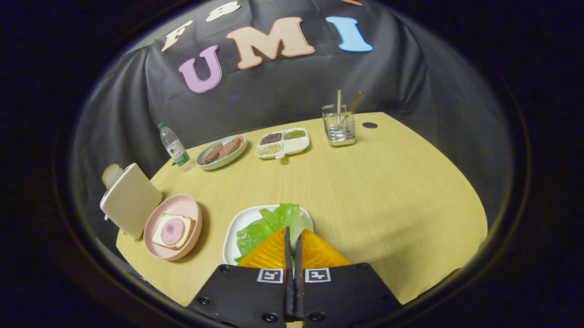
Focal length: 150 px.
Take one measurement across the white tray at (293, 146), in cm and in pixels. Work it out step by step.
Actual size ≈ 16.7 cm
Edge pixels: (255, 150), (309, 138)
Size in the image = √((309 - 255)² + (150 - 138)²) = 55 px
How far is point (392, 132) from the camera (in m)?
0.40
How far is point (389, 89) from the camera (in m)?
0.49
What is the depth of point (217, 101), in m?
0.66
